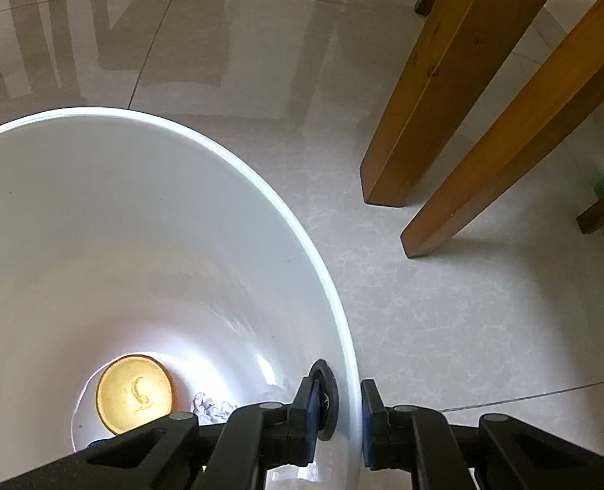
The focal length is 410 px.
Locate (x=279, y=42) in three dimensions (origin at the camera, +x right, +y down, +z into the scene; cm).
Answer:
(-4.5, -35.9, 65.6)

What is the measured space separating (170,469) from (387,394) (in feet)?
1.219

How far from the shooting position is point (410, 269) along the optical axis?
0.476 metres

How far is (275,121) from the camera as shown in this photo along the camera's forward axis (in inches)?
21.85

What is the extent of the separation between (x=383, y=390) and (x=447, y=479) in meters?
0.366

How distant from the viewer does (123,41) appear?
1.974 feet

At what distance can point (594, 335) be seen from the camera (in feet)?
1.605

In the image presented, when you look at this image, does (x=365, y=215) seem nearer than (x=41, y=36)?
Yes

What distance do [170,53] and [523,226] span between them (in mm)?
622

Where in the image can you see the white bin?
(142, 225)

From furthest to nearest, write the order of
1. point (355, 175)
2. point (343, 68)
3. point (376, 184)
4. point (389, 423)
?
point (343, 68) > point (355, 175) > point (376, 184) > point (389, 423)

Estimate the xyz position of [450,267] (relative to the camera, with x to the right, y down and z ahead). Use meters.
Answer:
(0.186, 0.027, 0.488)

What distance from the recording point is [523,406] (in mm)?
417

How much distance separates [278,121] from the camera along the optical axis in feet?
1.822

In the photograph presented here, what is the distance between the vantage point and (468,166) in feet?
1.143

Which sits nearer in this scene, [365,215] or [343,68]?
[365,215]

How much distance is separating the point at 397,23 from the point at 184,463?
91.1 centimetres

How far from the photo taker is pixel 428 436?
7.4 centimetres
